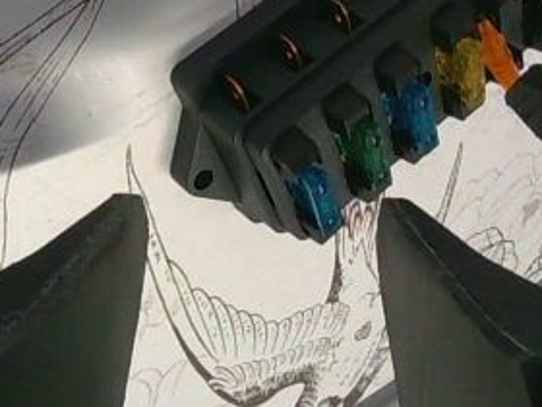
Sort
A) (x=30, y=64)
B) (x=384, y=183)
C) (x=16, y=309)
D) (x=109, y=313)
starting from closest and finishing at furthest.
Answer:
(x=16, y=309) → (x=109, y=313) → (x=30, y=64) → (x=384, y=183)

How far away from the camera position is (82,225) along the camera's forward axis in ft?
0.404

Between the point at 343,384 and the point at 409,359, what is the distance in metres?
0.181

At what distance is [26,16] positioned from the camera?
0.137 m

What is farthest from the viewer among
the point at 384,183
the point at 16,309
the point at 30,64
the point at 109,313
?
the point at 384,183

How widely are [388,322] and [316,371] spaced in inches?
5.69

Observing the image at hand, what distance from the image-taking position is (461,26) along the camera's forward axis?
0.556 feet

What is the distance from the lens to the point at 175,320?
0.211 metres

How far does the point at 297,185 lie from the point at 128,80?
0.042m

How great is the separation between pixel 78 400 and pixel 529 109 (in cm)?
11.3

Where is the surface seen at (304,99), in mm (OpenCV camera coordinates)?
(7, -22, 158)

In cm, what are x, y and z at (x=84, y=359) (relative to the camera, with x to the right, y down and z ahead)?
(-2.4, 2.0, 10.2)

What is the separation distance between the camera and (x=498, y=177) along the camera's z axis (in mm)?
285

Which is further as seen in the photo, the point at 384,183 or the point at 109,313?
the point at 384,183

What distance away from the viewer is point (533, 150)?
11.49 inches

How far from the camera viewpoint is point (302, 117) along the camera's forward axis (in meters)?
0.158

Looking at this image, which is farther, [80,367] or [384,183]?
[384,183]

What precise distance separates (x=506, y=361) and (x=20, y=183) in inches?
4.43

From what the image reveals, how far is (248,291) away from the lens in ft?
0.738

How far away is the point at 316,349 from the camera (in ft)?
0.877

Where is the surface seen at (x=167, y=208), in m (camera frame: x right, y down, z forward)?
(-0.025, 0.001, 0.186)

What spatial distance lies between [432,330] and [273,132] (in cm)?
6.6

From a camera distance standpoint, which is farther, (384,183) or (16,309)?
(384,183)
